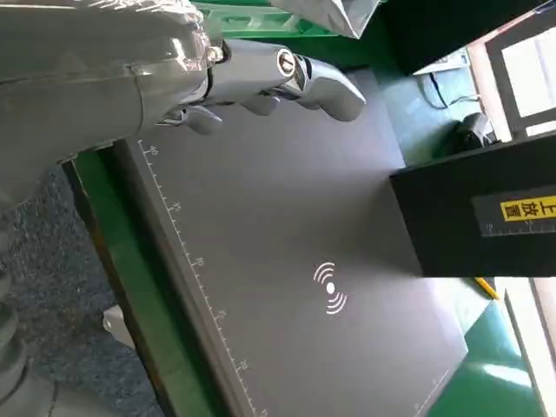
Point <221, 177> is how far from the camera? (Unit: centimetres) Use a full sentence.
From the lens, point <221, 177> is about 30.8 cm away.
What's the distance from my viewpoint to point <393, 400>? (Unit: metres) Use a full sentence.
From the viewpoint of this photo, point <393, 400> is 0.383 m away.
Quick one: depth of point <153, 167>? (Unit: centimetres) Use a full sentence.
In this image, the depth of point <153, 167> is roughly 27.1 cm.
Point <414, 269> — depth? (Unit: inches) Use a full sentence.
Relative to the camera, point <414, 269> sits at a depth of 17.9 in.
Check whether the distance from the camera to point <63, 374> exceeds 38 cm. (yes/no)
Yes.
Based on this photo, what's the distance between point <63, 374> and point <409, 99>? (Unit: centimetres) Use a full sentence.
The 3D distance between point <63, 374> and point <409, 99> comes to 88.7 cm.
